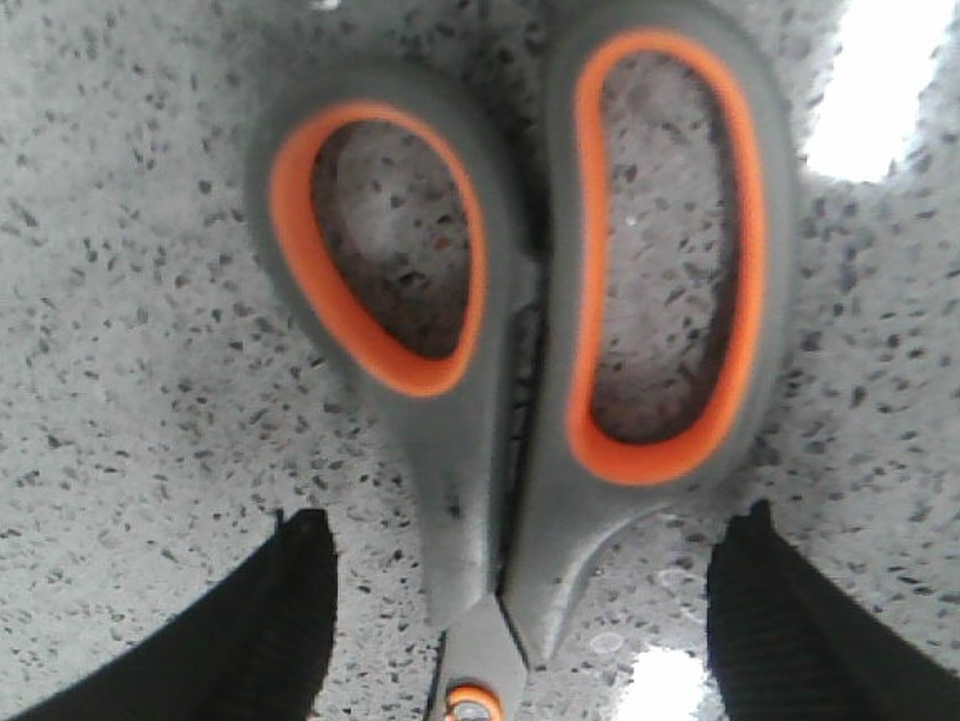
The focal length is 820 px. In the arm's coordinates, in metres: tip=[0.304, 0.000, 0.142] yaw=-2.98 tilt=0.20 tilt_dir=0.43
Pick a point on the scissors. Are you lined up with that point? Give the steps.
Scissors: at (506, 556)
Spot straight below the gripper: (543, 508)
Error right in the picture ≈ -0.006 m
Error up in the picture ≈ -0.012 m
Picture right, in the arm's axes = (cos(yaw), sin(yaw)) = (cos(-2.98), sin(-2.98)) = (-0.987, -0.161)
Picture up, in the arm's axes = (-sin(yaw), cos(yaw)) = (0.161, -0.987)
Move = error right * picture right + error up * picture up = -0.006 * (-0.987, -0.161) + (-0.012) * (0.161, -0.987) = (0.004, 0.013) m
New position = tip + move = (0.304, 0.000) + (0.004, 0.013) = (0.308, 0.013) m
Distance to move = sqrt(0.004^2 + 0.013^2) = 0.014 m
Lined up (within 0.02 m)? 0.014 < 0.02, so yes
